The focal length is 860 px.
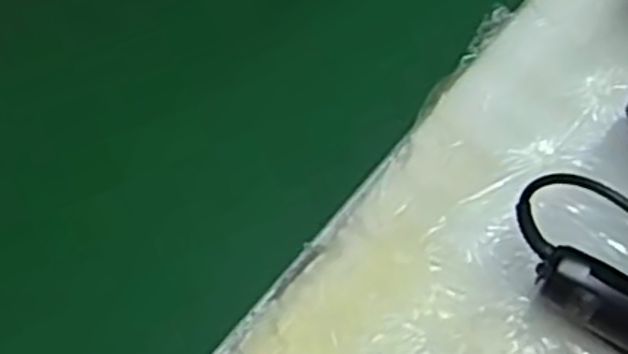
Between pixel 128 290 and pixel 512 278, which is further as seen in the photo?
pixel 128 290

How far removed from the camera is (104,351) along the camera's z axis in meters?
0.811

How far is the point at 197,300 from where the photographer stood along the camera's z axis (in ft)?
2.682

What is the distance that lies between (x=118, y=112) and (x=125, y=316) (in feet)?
0.619

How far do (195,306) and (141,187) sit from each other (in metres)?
0.122

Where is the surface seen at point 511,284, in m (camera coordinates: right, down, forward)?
(0.131, 0.071, 0.556)

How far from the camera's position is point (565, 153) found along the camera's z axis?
0.604m

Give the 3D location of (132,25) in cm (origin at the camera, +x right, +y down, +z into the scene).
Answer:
(-16.3, -13.7, 79.9)

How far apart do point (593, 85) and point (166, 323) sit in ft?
1.461

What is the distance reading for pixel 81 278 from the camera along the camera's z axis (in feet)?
2.666

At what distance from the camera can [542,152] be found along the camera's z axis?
0.606m

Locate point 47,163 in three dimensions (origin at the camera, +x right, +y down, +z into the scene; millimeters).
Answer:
(-239, -12, 804)

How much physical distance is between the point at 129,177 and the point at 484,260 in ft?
1.252

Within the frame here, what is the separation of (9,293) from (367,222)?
0.379m

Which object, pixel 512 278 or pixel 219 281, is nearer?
pixel 512 278

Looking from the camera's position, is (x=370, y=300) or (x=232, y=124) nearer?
(x=370, y=300)

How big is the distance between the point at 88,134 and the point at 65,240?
9.9 centimetres

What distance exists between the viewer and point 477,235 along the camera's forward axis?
1.885ft

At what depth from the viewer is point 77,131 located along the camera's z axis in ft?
2.644

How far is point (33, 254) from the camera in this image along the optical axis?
2.633ft

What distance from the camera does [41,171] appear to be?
0.803 m
